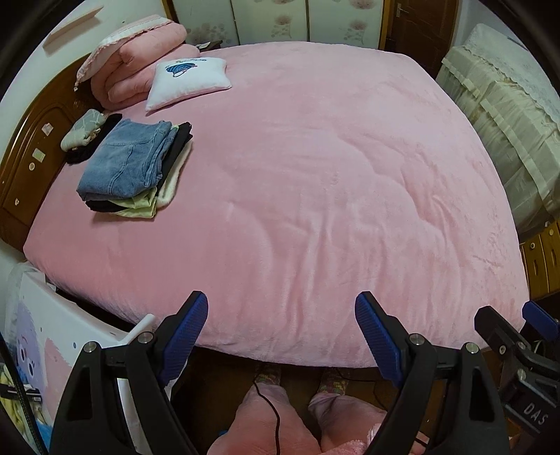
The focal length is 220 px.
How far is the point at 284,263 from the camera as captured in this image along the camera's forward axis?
16.09 inches

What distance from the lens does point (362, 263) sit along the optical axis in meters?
0.393

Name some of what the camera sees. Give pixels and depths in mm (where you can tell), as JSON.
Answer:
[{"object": "wooden headboard", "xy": [31, 157]}, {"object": "folded pink quilt", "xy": [137, 70]}, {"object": "small rolled grey cloth", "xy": [82, 127]}, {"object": "white cushion", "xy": [189, 81], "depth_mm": 688}, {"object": "cream-covered sofa", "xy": [507, 116]}, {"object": "pink bed", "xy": [315, 182], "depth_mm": 482}]

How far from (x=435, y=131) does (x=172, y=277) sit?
909 mm

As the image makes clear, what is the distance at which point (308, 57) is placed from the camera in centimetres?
86.3

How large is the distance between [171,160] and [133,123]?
291mm

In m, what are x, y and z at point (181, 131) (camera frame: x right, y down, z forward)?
(-0.274, -0.296, 0.505)

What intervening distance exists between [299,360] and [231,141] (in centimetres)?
58.3

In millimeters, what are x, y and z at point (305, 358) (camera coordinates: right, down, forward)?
(49, 231, 361)

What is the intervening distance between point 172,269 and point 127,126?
52.0 cm

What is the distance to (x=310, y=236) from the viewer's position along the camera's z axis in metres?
0.427

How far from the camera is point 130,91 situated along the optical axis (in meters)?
0.764

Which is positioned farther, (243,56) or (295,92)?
(243,56)

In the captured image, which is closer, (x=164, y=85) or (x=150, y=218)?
(x=150, y=218)

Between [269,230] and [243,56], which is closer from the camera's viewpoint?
[269,230]

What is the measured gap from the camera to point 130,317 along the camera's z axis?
0.396 meters

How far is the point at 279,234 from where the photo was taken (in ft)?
1.428

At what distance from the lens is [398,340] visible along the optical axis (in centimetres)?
7.2
